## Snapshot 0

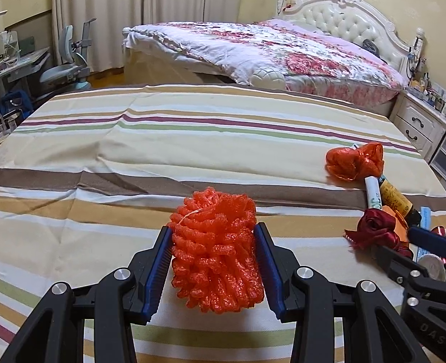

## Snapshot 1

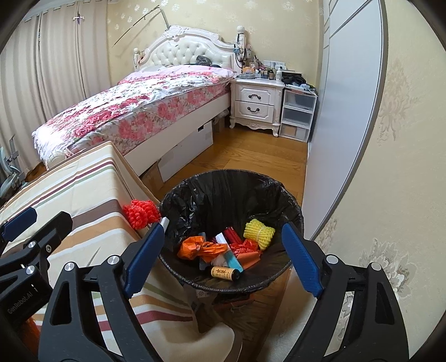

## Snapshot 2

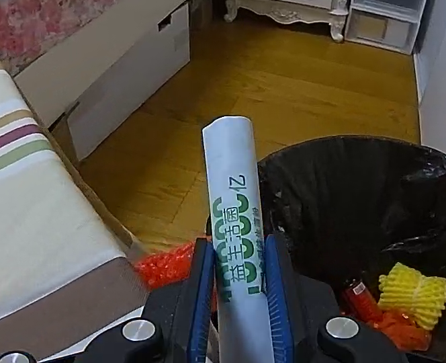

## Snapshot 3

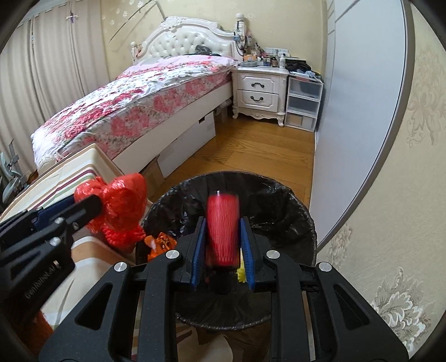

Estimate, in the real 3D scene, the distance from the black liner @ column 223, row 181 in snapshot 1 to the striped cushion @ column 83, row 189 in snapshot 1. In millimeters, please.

300

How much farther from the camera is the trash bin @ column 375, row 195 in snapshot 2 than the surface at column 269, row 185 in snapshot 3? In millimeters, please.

75

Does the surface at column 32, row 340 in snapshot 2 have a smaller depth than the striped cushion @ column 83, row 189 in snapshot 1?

Yes.

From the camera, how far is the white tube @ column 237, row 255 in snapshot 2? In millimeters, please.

117

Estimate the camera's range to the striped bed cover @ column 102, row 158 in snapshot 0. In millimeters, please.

214

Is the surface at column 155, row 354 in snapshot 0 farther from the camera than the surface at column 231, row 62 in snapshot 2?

No.

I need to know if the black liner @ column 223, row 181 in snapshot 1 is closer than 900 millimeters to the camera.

Yes.

